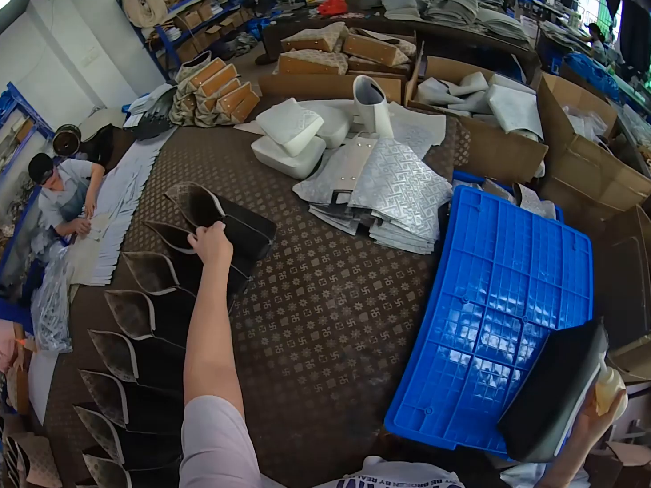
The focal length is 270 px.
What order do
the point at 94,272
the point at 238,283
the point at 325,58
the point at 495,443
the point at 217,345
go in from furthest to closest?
the point at 325,58, the point at 94,272, the point at 238,283, the point at 495,443, the point at 217,345

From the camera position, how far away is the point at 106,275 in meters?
0.878

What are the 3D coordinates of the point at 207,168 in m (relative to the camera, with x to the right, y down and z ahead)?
(-0.497, -0.327, 1.060)

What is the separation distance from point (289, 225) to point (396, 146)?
41.3 cm

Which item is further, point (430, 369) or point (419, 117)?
point (419, 117)

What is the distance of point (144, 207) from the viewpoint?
3.359 feet

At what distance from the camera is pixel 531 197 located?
1.051 m

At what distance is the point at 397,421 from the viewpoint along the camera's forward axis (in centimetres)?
50.3

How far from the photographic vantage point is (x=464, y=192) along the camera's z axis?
0.737 m

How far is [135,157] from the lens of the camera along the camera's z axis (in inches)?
49.37

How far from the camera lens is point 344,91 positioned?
42.23 inches

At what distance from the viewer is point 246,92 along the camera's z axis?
1164mm

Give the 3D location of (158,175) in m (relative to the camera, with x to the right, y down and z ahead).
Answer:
(-0.795, -0.341, 1.115)

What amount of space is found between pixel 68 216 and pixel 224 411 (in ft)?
5.575

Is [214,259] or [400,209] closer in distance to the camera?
[214,259]

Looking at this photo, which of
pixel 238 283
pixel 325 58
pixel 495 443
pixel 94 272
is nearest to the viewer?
pixel 495 443

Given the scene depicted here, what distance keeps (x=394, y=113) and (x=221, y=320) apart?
1.008 meters

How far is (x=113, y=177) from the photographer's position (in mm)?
1214

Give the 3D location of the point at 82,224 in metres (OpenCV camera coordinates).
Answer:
(-1.272, -0.124, 1.014)

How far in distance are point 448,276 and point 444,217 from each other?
0.209 metres

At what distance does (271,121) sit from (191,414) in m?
0.904

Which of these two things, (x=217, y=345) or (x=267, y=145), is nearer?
(x=217, y=345)

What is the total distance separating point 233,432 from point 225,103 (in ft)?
4.109
